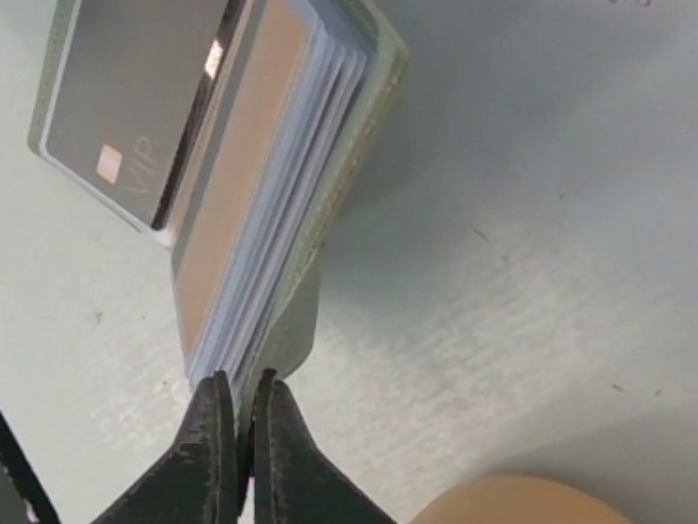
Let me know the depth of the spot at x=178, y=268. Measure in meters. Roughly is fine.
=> Estimated at 0.23 meters.
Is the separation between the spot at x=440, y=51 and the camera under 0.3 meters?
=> Yes.
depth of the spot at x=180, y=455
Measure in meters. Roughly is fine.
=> That's 0.10 meters.
